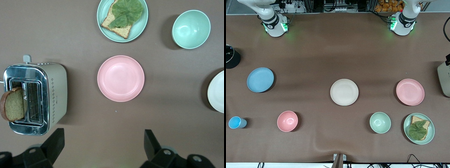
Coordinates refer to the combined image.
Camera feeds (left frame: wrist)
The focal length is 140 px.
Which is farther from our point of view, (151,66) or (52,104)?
(151,66)

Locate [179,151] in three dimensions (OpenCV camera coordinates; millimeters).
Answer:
(318, 316, 645)

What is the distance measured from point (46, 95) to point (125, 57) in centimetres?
33.3

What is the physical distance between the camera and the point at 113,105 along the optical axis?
24.50 inches

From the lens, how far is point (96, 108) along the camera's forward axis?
63.0cm

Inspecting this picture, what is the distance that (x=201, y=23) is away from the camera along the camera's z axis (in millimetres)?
506

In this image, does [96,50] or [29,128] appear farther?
[96,50]

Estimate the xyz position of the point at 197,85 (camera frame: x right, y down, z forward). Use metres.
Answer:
(0.363, -0.001, 0.579)

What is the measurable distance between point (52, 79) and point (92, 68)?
0.609 ft

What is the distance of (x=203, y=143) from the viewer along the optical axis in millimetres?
629

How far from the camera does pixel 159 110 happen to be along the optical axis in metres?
0.612

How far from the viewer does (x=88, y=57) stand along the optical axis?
585 millimetres

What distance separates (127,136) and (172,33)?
0.489 meters

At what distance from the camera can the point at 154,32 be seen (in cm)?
54.8

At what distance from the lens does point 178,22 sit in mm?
511

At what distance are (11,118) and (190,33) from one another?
2.330ft

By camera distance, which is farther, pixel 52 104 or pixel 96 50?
pixel 96 50
